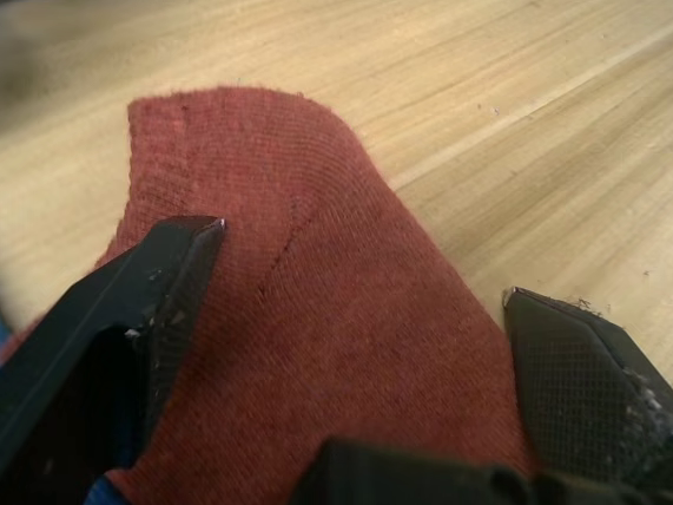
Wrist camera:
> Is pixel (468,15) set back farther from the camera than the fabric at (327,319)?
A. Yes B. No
A
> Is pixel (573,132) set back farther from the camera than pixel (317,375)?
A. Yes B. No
A
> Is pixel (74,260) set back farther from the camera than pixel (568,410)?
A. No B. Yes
B
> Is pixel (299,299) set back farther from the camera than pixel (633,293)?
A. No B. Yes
A
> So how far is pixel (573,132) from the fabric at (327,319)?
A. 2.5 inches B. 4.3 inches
B
